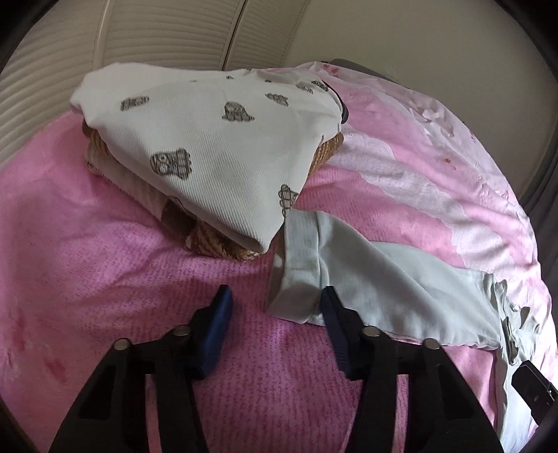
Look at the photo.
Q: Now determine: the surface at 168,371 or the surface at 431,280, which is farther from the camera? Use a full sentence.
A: In terms of distance to the camera, between the surface at 168,371 and the surface at 431,280 the larger belongs to the surface at 431,280.
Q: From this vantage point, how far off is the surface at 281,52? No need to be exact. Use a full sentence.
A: Along the camera's viewing axis, the surface at 281,52 is 139 centimetres out.
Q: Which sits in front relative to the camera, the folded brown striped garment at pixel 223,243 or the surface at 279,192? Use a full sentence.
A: Between the surface at 279,192 and the folded brown striped garment at pixel 223,243, the nearer to the camera turns out to be the surface at 279,192.
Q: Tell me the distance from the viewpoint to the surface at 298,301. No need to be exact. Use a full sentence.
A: The camera depth at the surface at 298,301 is 11 centimetres.
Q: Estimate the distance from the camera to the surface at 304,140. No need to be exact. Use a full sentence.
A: The depth of the surface at 304,140 is 12 centimetres.
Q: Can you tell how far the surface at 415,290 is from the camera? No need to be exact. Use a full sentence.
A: From where the picture was taken, the surface at 415,290 is about 12 centimetres away.
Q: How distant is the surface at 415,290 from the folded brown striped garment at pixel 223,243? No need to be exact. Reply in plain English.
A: Straight-line distance, the folded brown striped garment at pixel 223,243 to the surface at 415,290: 13 centimetres.
